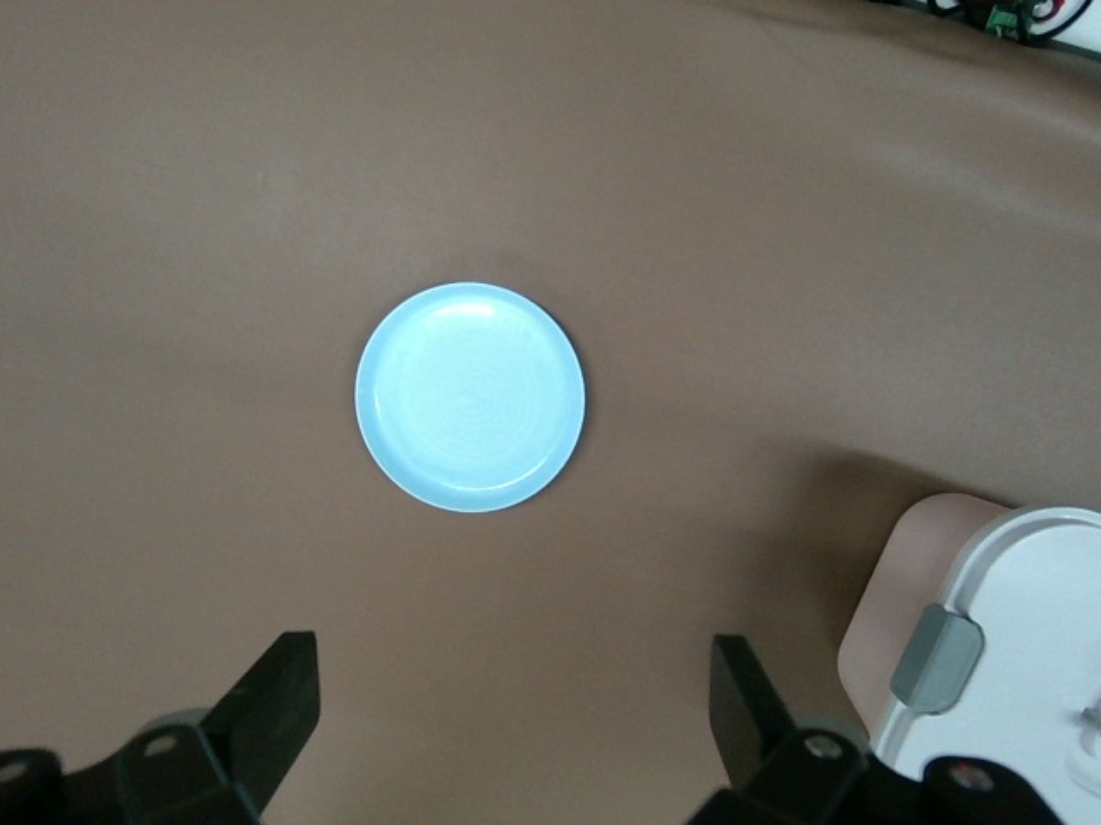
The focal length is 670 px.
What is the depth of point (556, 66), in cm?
51.5
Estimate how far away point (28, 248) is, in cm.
54.9
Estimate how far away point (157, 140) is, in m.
0.534
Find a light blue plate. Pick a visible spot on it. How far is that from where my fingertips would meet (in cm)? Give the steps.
Where the fingertips would meet: at (514, 671), depth ≈ 16.4 cm
Light blue plate: at (468, 378), depth ≈ 54.4 cm
Ahead = object depth − fingertip depth = 54.4 − 16.4 = 38.0 cm
Right of the fingertips ≈ -6.1 cm
Down from the fingertips ≈ -9.6 cm
Distance = √(ahead² + right² + down²) = √(38.0² + (-6.1)² + (-9.6)²) = 39.7 cm
